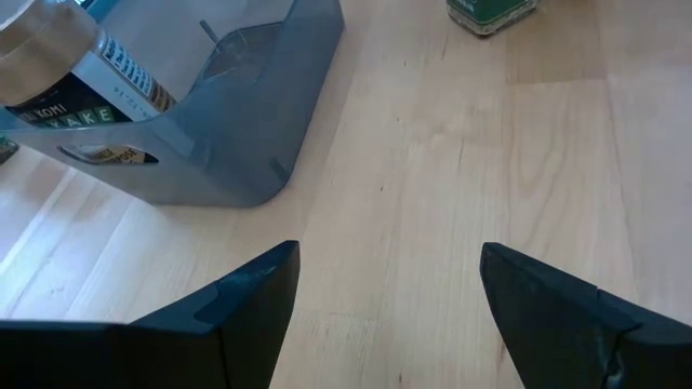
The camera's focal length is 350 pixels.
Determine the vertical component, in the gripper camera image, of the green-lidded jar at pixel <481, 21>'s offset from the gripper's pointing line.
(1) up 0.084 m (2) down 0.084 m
1

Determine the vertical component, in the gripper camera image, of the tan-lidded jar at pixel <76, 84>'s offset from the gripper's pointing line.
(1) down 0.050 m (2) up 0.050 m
2

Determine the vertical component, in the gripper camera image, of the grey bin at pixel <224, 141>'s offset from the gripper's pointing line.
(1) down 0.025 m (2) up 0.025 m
2

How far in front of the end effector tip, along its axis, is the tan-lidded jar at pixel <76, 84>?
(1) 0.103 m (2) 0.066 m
2

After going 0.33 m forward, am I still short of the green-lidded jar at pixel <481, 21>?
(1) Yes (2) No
2

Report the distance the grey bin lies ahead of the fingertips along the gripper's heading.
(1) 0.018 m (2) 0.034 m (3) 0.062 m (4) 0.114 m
3

